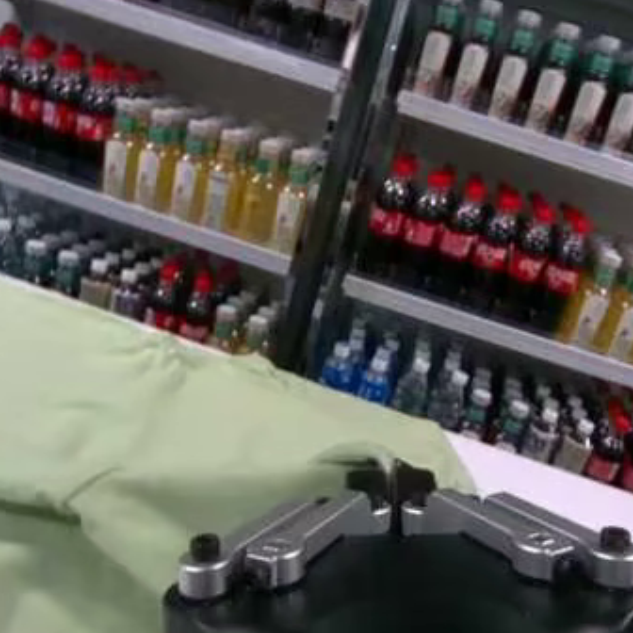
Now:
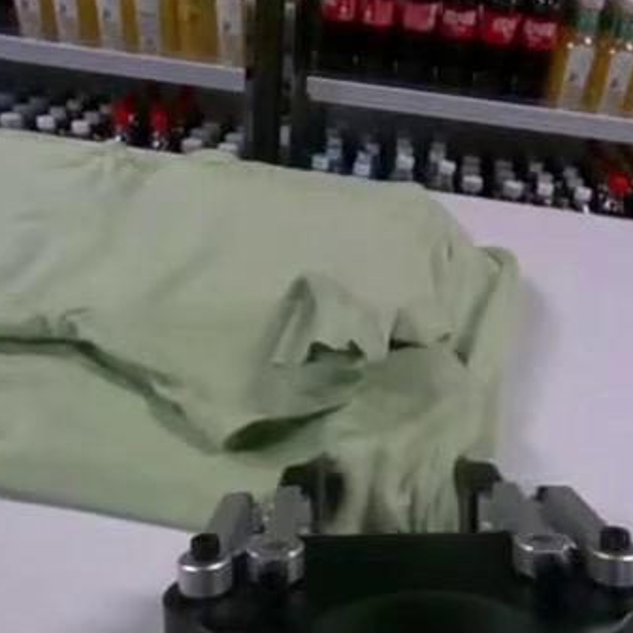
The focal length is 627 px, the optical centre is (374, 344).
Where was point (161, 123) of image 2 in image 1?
[203, 286]
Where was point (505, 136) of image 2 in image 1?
[519, 359]
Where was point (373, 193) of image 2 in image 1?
[394, 425]
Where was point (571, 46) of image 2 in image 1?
[588, 293]
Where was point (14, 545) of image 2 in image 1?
out of view
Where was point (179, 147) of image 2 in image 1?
[215, 315]
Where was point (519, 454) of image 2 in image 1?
out of view
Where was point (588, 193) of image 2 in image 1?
[591, 426]
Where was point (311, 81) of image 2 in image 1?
[348, 279]
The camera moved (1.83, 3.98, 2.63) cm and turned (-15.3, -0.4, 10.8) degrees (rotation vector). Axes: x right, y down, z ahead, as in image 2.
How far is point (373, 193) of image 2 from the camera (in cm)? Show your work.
In image 1: (394, 425)
Lens distortion: small
Without the rotation = (394, 425) rotated by (15.3, 0.4, -10.8) degrees = (397, 252)
Shift in y = 252 − 193 = 59 px
Pixels from centre = 252 − 344 = -92 px
Depth = (focal length × move down − pixels from centre × move ahead) / shift = (627 × 3.98 − (-92) × 2.63) / 59 = (2495.46 − (-241.96)) / 59 = 2737.42 / 59 = 46.4 cm
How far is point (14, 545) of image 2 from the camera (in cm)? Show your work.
In image 1: out of view, so can't triangulate
Depth ≈ 19.0 cm
